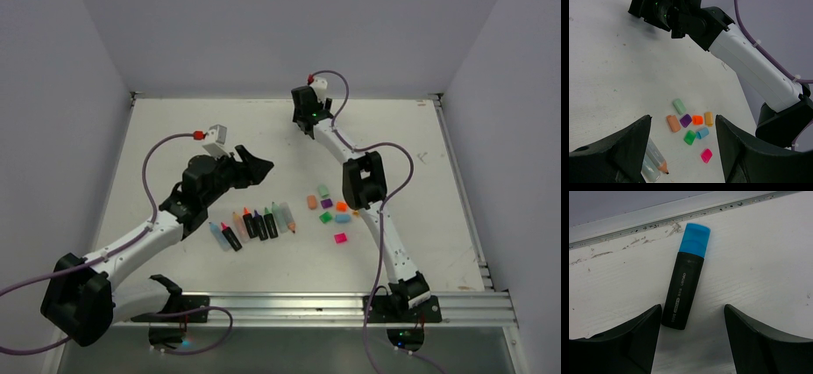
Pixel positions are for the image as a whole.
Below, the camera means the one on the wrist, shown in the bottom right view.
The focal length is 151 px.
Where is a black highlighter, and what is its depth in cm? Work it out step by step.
Pixel: (683, 290)
Edge pixels: (672, 327), (699, 224)
Span in pixels = √((699 − 672)² + (327 − 224)²) = 106 px
Physical span ≈ 10.6 cm
Depth = focal length × physical span / span in pixels = 151 × 10.6 / 106 = 15.1 cm
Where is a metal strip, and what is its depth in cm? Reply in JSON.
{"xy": [683, 213], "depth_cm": 17.5}
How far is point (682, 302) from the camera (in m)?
0.142
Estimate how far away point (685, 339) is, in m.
0.149
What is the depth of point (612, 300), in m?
0.155
